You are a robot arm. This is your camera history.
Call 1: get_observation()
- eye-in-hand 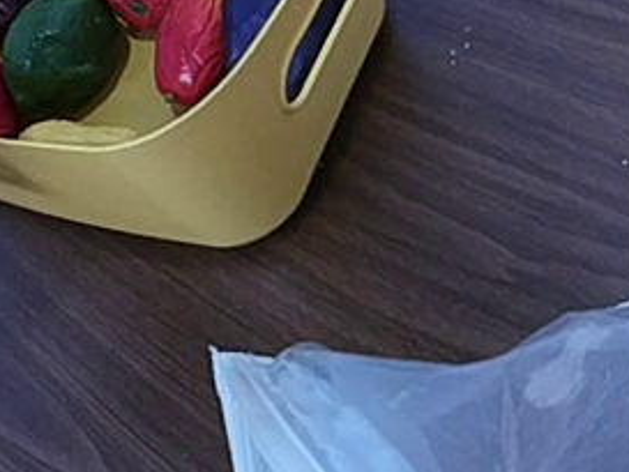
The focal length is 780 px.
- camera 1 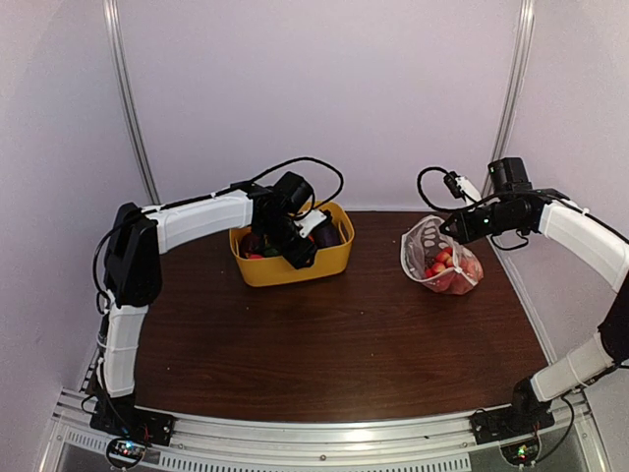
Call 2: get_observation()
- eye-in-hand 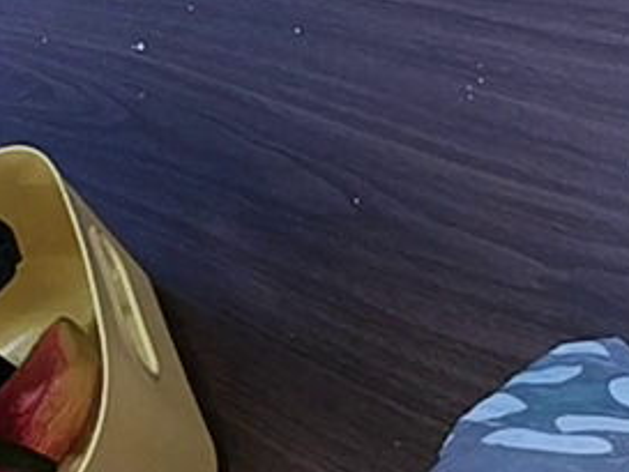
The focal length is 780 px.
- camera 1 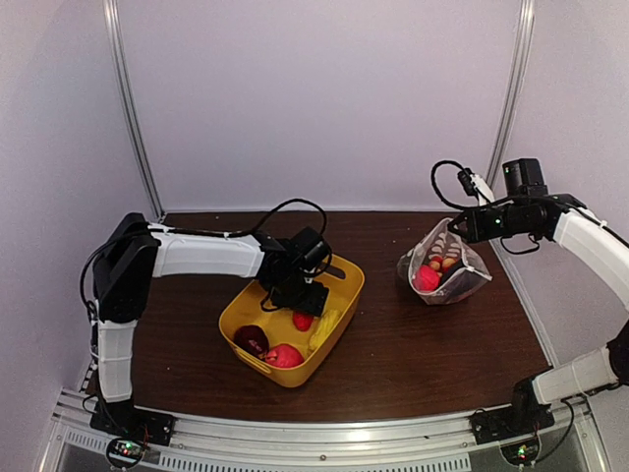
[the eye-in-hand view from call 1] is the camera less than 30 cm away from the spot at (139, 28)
nope
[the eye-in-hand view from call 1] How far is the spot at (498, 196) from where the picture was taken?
Maybe 35.3 cm.
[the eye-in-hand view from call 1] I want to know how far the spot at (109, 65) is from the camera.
45.7 cm.
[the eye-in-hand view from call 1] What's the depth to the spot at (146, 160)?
The camera is 29.7 cm from the spot at (146, 160).
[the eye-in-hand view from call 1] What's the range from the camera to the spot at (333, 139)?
The depth is 39.9 cm.
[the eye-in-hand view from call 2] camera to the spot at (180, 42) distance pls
The spot at (180, 42) sits about 56.4 cm away.
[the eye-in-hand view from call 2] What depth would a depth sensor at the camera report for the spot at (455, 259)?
It's about 38.7 cm away.
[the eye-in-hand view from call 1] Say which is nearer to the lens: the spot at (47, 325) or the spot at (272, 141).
The spot at (272, 141), by the look of it.
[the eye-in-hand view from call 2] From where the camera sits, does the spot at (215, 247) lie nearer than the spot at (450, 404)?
nope
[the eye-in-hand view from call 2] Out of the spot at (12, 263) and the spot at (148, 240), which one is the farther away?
The spot at (148, 240) lies farther out.
